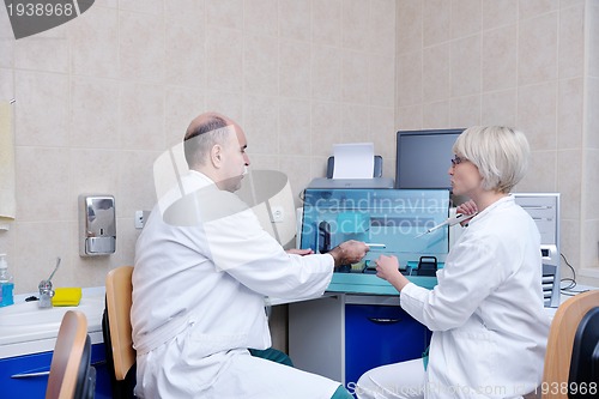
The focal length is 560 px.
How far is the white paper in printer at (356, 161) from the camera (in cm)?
280.1
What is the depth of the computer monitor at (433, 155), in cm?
269.5
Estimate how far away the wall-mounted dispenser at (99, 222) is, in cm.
228.5
